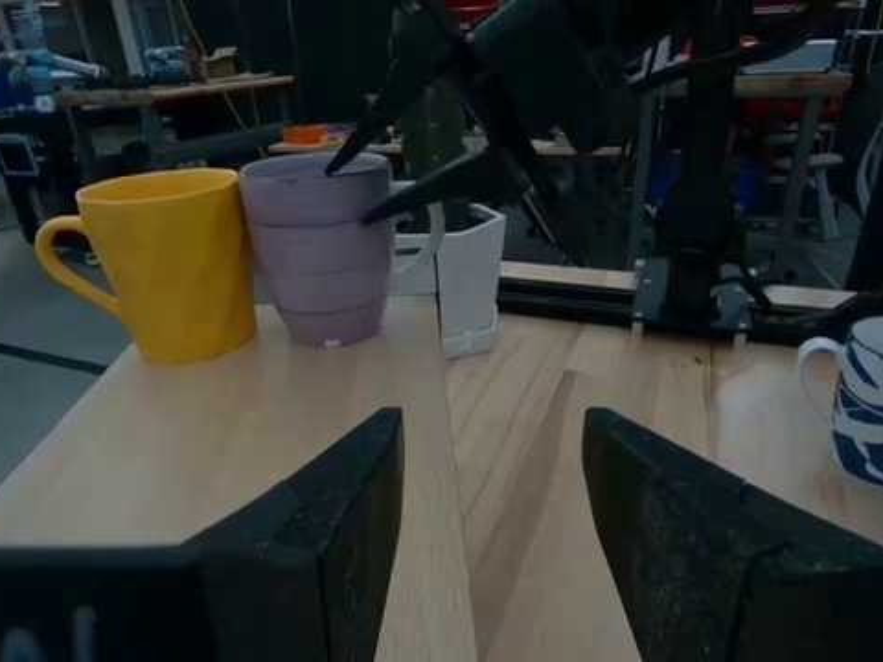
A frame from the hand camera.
<question>What's the distance from the claw tips to the lilac mug located at [317, 249] in millimeters?</question>
<answer>234 mm</answer>
